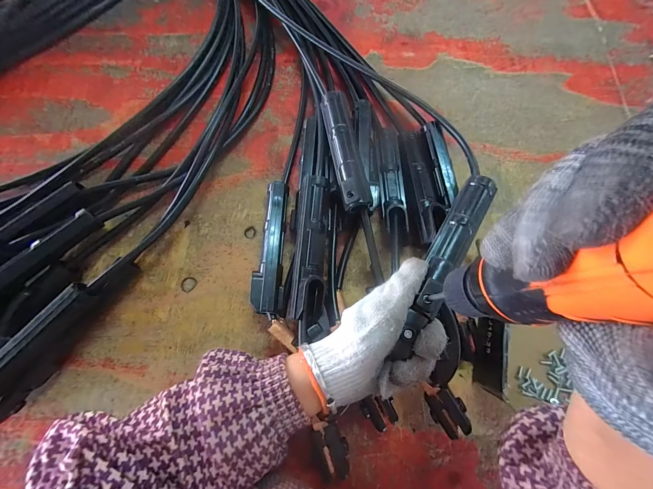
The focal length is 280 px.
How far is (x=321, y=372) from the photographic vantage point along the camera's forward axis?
217mm

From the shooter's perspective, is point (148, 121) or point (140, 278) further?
point (148, 121)

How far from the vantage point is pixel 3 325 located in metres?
0.29

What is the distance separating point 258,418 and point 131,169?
34.6cm

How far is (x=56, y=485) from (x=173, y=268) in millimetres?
202

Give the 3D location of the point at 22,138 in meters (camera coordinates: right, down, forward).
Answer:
(-0.413, -0.144, 0.381)

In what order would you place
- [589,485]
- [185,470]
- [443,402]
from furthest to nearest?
[443,402] → [185,470] → [589,485]

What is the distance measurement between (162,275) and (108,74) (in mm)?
317

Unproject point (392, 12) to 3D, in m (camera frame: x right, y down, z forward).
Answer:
(0.107, -0.374, 0.454)

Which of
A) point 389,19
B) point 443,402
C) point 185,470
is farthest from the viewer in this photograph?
point 389,19

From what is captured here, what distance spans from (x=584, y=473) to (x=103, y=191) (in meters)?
0.49

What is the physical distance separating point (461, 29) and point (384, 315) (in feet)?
1.62

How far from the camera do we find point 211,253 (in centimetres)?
34.9

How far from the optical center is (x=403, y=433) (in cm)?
29.9

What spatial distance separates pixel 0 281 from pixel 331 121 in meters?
0.39

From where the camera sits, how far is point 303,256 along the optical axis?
297mm

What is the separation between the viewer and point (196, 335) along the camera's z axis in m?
0.33

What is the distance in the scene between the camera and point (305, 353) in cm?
22.7

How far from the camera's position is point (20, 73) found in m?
0.39

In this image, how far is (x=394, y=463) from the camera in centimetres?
29.3

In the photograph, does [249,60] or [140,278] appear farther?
[249,60]

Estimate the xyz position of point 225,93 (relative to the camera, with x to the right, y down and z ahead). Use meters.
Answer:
(-0.137, -0.206, 0.384)

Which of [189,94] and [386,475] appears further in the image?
[189,94]
